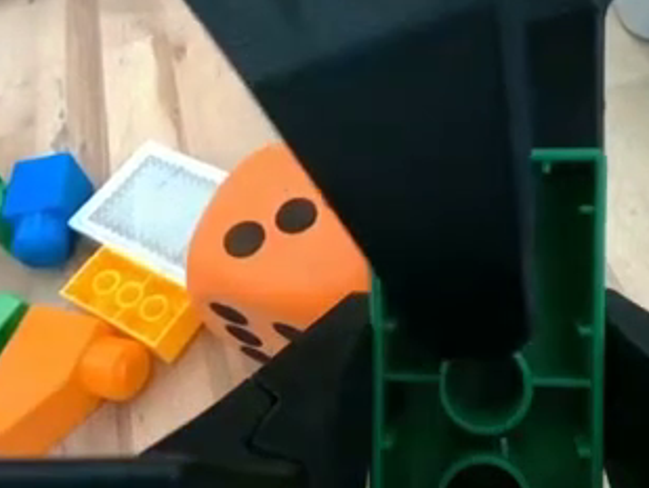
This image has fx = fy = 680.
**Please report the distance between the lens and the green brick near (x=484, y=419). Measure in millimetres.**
85 millimetres

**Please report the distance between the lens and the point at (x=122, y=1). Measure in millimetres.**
523 millimetres

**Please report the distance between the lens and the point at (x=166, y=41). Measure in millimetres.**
483 millimetres

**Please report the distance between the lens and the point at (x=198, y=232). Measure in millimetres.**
276 millimetres

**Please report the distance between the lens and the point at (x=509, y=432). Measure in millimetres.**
88 millimetres

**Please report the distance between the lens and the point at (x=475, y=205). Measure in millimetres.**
64 millimetres

